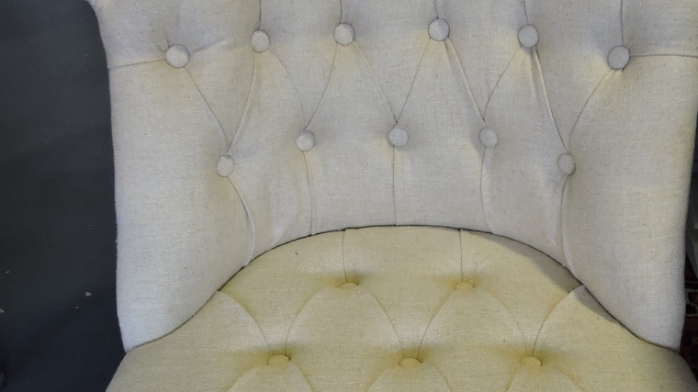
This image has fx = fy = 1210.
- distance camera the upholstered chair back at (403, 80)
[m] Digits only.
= 1.22
